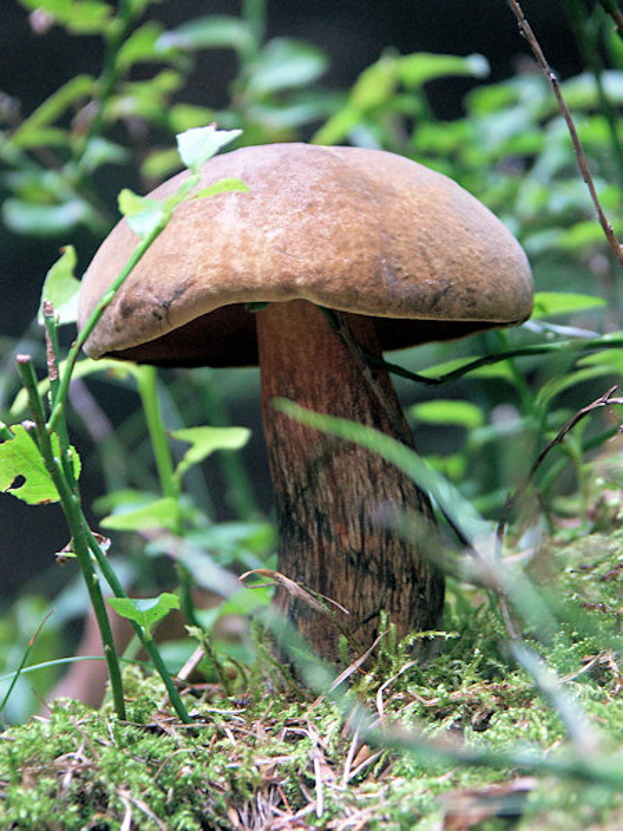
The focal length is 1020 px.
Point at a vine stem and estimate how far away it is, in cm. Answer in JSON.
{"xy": [72, 524], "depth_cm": 22.0}
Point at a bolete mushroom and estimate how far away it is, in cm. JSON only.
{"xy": [378, 306], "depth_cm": 23.8}
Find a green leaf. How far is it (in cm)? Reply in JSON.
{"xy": [76, 373], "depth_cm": 30.5}
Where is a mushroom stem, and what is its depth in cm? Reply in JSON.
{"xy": [339, 484], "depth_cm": 28.0}
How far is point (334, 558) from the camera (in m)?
0.279
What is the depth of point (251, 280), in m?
0.233
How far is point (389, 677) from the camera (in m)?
0.254
